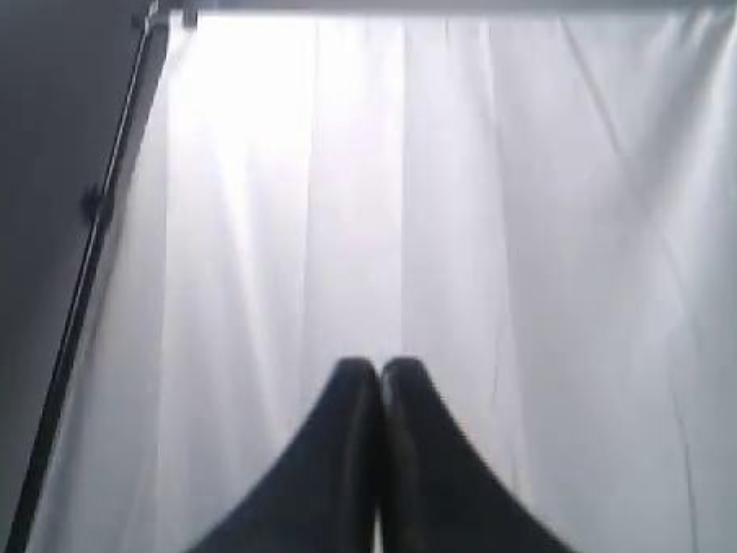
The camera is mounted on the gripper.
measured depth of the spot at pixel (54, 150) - 1.28 m
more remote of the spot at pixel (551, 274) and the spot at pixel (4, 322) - The spot at pixel (4, 322)
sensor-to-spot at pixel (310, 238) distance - 0.82 m
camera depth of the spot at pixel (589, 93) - 0.85 m
